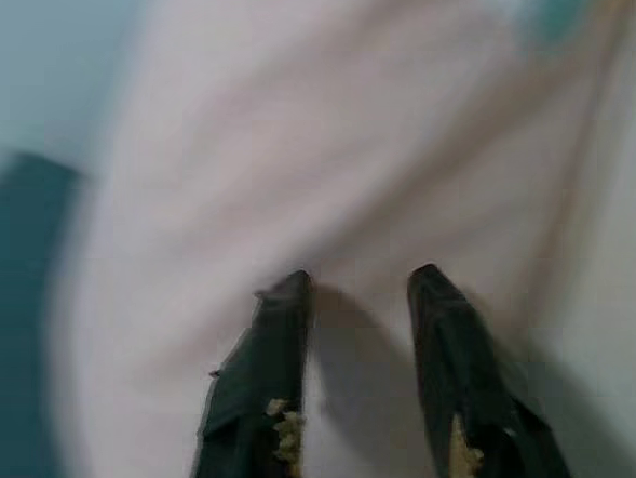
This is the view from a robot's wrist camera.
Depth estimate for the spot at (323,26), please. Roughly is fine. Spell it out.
One hundred seven millimetres.
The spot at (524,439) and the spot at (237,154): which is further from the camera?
The spot at (237,154).
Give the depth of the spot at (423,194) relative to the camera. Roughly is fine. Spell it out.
One hundred six millimetres.
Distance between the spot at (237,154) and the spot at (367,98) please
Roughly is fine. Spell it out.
Thirty-eight millimetres.
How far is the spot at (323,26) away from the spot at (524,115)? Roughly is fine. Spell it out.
Fifty-four millimetres.
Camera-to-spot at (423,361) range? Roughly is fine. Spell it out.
Ninety-three millimetres.
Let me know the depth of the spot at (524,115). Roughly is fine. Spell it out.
One hundred nine millimetres.
